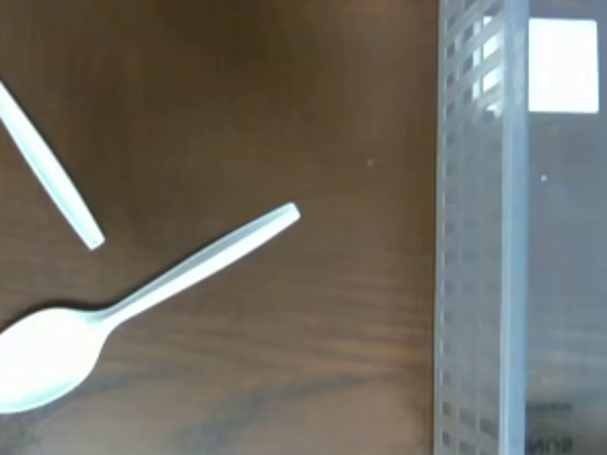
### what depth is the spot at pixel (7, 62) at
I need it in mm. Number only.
294

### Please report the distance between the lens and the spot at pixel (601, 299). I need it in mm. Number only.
346

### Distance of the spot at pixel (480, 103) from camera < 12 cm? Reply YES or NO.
NO

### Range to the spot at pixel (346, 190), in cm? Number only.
32.4

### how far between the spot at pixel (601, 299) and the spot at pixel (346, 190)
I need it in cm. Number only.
13.5

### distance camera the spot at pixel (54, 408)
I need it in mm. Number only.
283

